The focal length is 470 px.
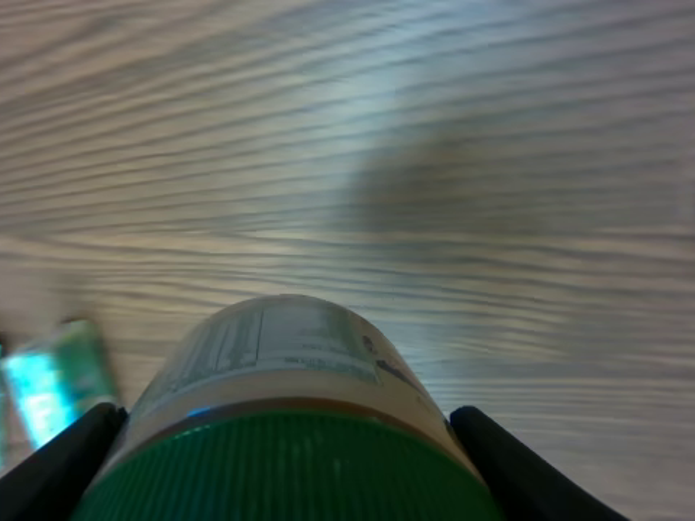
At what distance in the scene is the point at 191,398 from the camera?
0.07m

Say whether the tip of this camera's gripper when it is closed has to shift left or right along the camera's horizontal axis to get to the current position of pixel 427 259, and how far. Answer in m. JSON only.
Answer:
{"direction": "right", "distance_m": 0.051}

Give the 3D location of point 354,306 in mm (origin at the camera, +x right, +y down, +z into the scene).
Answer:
(3, 25, 265)

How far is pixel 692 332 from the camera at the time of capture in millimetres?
242

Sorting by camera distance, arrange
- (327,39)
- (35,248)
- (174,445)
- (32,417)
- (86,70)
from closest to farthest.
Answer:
(174,445), (327,39), (86,70), (32,417), (35,248)

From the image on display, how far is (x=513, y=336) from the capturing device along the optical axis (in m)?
0.26

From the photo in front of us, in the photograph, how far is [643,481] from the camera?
0.27 metres

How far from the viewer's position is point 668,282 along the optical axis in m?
0.24

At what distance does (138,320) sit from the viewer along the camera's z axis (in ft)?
0.96

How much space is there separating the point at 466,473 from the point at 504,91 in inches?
7.49

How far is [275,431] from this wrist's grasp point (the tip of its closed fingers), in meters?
0.03

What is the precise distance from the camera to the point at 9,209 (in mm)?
280

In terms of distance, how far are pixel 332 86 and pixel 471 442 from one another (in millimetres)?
188

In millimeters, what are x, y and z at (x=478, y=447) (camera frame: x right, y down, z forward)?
(22, 31, 81)

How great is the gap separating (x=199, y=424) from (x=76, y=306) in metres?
0.28

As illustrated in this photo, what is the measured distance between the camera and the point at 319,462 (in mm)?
61

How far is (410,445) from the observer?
6.9 cm

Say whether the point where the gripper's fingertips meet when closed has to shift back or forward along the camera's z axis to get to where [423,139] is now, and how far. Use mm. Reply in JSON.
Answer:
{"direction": "forward", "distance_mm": 136}

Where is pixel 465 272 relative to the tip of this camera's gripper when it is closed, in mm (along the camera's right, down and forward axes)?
(70, -28, 154)

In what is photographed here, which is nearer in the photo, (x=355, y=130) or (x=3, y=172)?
(x=355, y=130)

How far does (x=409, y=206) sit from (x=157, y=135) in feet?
0.47

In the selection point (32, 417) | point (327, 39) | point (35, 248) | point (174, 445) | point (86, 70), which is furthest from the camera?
point (35, 248)

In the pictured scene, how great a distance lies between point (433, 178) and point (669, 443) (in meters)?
0.19

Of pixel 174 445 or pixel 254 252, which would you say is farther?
pixel 254 252

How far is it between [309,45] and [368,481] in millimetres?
210

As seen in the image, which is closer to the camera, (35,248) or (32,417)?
(32,417)

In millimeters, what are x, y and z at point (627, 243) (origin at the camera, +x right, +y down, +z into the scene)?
(130, -8, 233)
